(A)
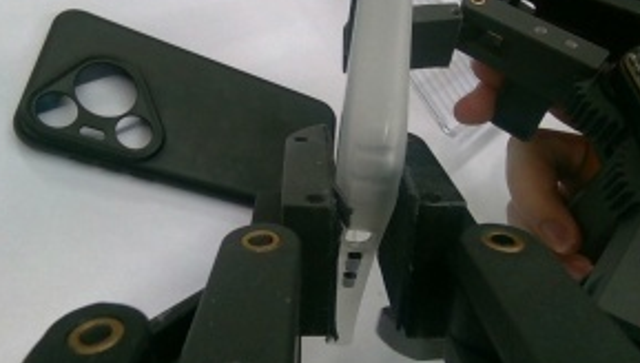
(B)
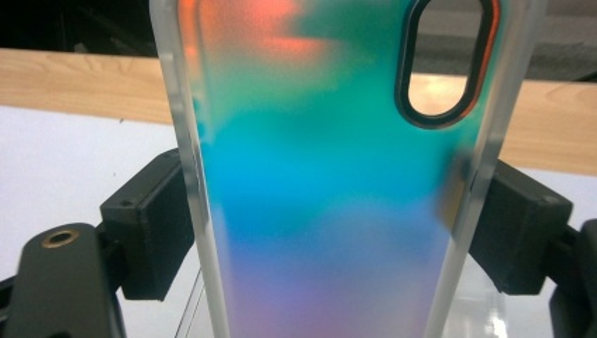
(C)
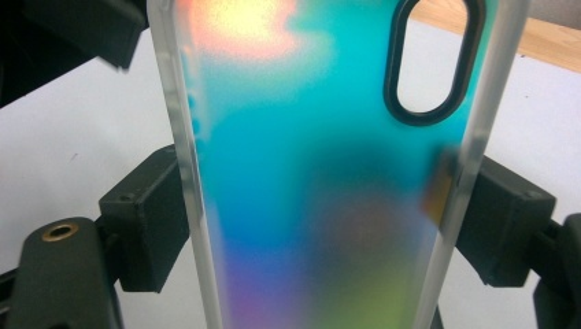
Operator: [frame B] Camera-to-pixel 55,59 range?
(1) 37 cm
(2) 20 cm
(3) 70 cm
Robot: 1
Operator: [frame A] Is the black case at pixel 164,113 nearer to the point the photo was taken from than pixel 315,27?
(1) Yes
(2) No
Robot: 1
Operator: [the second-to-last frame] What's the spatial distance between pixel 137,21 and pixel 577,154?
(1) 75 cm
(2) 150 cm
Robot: 2
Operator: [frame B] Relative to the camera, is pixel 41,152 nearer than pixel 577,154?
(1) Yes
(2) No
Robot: 2
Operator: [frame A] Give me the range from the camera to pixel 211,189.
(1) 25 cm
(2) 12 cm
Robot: 1
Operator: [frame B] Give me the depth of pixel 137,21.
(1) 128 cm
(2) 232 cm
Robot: 1
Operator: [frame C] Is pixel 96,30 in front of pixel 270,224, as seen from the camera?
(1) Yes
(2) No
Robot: 2
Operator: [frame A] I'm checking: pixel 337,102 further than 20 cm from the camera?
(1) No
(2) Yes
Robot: 2
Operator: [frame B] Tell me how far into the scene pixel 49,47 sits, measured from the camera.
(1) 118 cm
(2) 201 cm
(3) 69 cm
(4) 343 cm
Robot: 1
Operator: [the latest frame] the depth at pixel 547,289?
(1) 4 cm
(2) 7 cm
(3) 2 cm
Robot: 2
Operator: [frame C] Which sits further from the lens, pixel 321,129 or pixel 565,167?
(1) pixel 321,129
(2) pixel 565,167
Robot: 2
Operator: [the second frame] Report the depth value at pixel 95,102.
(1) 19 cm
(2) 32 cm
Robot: 2
